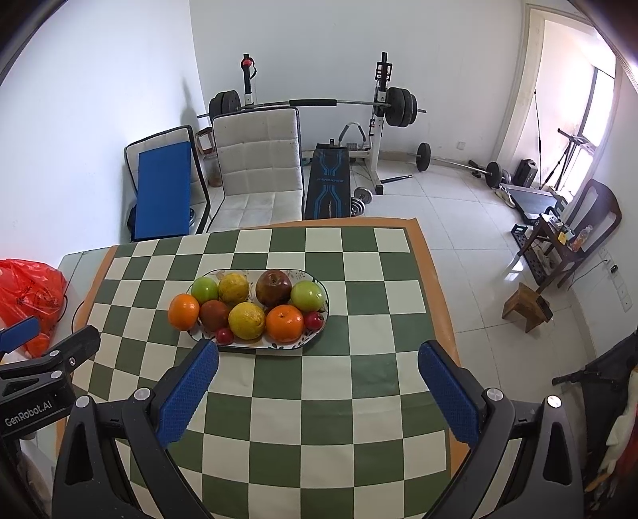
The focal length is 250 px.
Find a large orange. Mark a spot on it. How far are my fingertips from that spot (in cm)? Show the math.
Where the fingertips would meet: pixel (319, 338), depth ≈ 12.9 cm
Large orange: pixel (284, 321), depth ≈ 36.7 cm
Forward = object depth - fingertip depth = 36.7 - 12.9 = 23.8 cm
Right of the fingertips ≈ -5.1 cm
Down from the fingertips ≈ 4.1 cm
Straight-line distance = sqrt(forward^2 + right^2 + down^2) = sqrt(23.8^2 + (-5.1)^2 + 4.1^2) = 24.7 cm
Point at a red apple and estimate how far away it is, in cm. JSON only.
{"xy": [313, 319], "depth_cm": 38.1}
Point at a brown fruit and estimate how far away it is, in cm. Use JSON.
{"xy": [213, 312], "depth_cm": 37.2}
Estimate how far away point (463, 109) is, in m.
1.637
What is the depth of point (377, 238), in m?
0.542
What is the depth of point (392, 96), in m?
1.358
